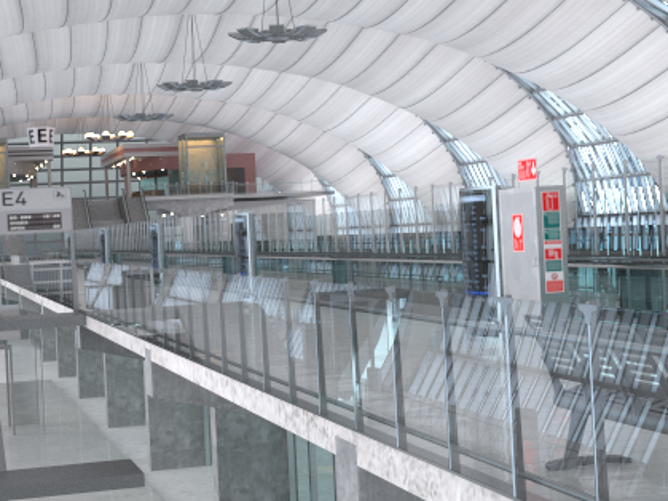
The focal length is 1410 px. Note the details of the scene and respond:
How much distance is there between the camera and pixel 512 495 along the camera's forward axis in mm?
7426

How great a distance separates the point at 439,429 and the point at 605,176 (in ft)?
39.1

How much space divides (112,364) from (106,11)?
20321 millimetres

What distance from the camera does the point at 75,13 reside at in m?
62.6

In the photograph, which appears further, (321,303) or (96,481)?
(96,481)

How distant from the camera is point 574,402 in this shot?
6.63 m

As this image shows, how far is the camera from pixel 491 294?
16917 millimetres

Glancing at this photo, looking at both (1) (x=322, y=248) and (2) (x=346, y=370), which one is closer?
(2) (x=346, y=370)

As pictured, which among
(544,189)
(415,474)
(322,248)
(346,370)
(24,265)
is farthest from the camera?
(24,265)

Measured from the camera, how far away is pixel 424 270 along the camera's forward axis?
74.6ft

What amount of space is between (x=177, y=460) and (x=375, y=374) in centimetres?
3126

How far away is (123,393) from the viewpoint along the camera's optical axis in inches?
1955

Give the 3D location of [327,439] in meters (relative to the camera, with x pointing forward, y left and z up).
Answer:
(11.00, 0.05, -1.46)

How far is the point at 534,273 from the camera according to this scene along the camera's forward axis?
15420 millimetres

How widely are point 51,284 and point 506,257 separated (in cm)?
2147

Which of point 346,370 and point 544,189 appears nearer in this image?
point 346,370

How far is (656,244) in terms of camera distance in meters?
18.5

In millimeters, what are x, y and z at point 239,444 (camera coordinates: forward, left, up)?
(30404, 2004, -4137)

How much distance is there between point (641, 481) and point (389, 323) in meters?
3.44

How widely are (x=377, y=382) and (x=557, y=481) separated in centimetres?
287

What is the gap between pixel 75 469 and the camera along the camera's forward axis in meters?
22.2

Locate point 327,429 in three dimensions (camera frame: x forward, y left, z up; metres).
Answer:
(10.98, 0.05, -1.39)

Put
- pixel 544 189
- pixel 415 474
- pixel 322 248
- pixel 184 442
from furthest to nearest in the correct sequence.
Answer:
pixel 184 442 → pixel 322 248 → pixel 544 189 → pixel 415 474
